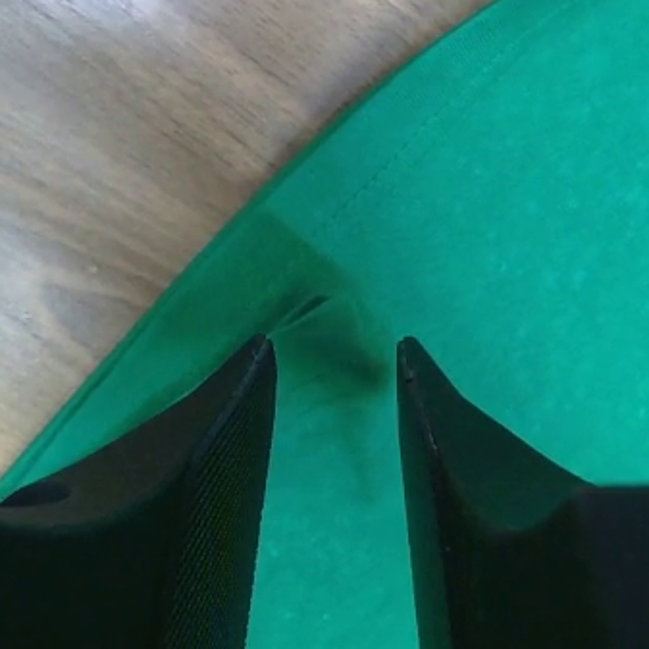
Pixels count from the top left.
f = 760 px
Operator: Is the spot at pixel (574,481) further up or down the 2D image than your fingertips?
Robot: Down
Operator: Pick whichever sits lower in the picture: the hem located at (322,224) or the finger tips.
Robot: The finger tips
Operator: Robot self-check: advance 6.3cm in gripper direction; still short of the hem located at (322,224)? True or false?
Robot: False
